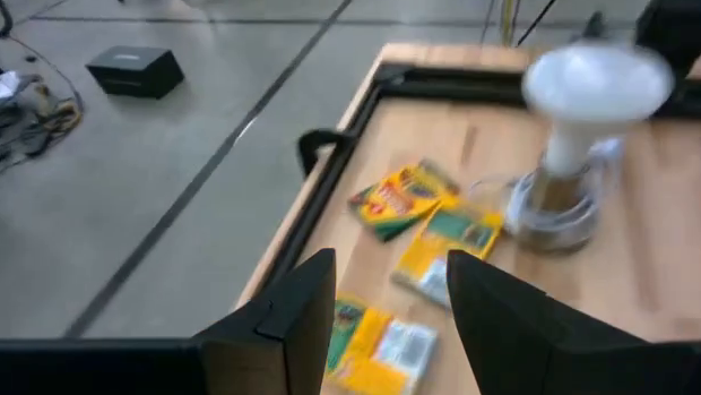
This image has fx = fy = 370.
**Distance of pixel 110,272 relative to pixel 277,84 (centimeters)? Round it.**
About 141 centimeters.

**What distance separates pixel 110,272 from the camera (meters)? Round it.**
About 1.52 meters.

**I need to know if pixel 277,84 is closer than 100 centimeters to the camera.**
Nope.

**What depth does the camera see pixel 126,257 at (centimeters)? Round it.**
About 156 centimeters.

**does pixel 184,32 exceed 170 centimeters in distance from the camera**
Yep.

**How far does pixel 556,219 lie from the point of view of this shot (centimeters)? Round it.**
About 35 centimeters.

